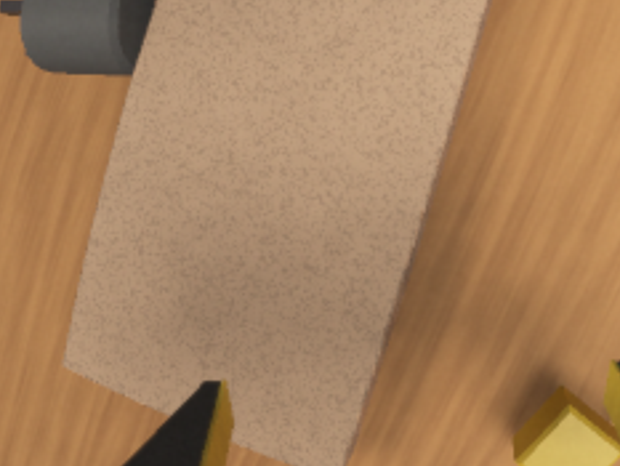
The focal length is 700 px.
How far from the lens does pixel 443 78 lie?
18.8cm

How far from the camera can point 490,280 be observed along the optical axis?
8.46 inches

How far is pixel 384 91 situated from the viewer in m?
0.19

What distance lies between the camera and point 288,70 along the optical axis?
0.652ft

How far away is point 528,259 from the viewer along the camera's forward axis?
0.694ft

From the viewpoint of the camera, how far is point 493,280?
0.21 meters

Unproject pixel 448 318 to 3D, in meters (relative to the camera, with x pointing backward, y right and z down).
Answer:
(-0.219, 0.044, 0.028)

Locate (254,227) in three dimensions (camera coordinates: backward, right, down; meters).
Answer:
(-0.204, -0.016, -0.001)

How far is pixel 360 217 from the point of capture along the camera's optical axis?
0.20 metres

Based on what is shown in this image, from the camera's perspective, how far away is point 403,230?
0.19 meters

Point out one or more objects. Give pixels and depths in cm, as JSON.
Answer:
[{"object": "charger", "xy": [89, 9], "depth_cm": 19.8}, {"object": "box", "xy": [296, 107], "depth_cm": 19.9}, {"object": "block", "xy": [568, 446], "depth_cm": 18.9}]
